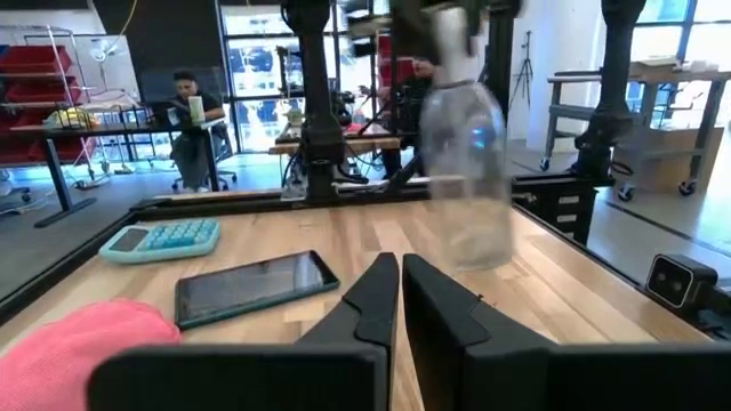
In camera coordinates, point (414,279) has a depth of 87 mm.
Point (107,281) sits 504 mm from the camera.
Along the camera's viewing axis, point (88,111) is 3329 mm out.
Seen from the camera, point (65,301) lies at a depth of 461 mm.
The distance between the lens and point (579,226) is 809 mm.
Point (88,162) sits 3799 mm from the camera.
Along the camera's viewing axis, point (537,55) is 4115 mm out.
